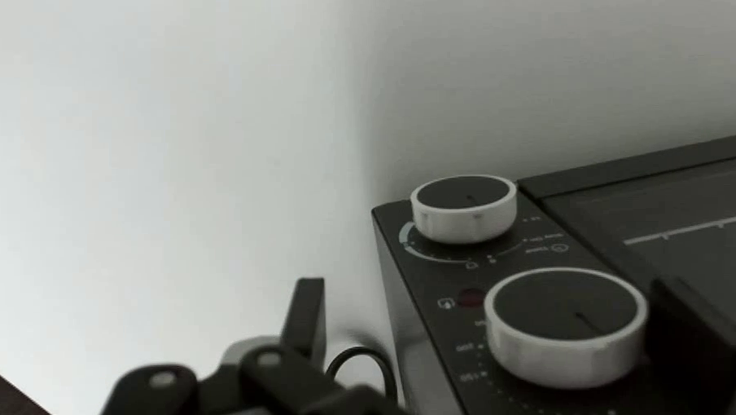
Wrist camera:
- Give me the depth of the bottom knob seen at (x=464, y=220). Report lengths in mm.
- 223 millimeters
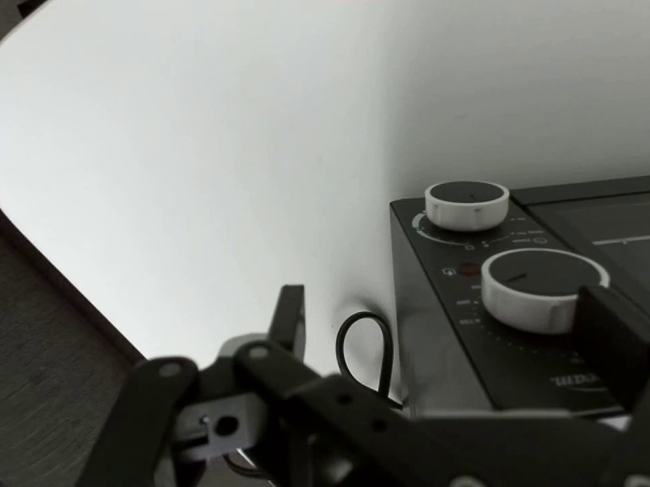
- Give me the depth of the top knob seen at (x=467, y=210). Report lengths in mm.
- 236 millimeters
